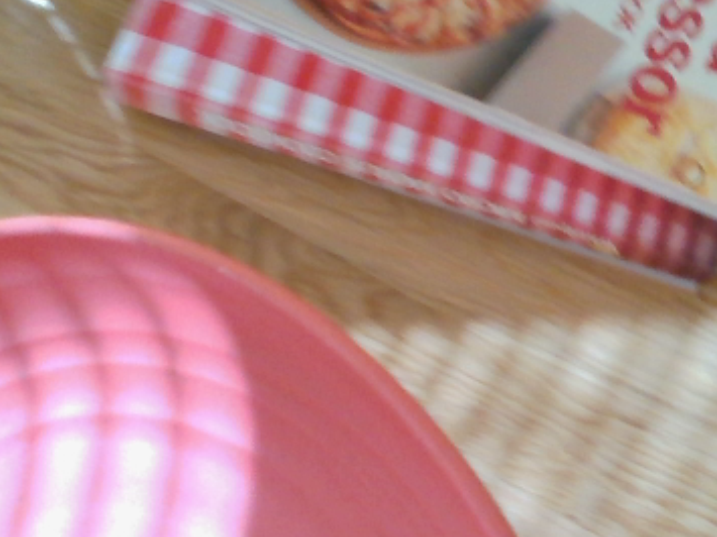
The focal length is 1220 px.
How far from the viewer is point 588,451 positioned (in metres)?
0.486

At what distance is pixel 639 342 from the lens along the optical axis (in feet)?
1.647

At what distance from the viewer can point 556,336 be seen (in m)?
0.502

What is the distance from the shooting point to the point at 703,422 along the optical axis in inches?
19.39

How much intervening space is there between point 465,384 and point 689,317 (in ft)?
0.315

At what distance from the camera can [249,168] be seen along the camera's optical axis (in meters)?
0.528

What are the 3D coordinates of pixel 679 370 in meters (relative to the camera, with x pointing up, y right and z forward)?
(-0.041, 0.129, 0.499)

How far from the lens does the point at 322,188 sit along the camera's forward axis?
52.4cm

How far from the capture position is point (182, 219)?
51.9 cm

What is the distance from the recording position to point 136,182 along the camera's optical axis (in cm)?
52.6

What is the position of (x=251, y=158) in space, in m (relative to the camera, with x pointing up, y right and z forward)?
(0.048, -0.046, 0.529)

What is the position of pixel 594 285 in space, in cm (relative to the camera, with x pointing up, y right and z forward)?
(-0.7, 9.7, 50.9)

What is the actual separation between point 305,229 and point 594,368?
132mm

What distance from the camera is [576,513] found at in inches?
18.75
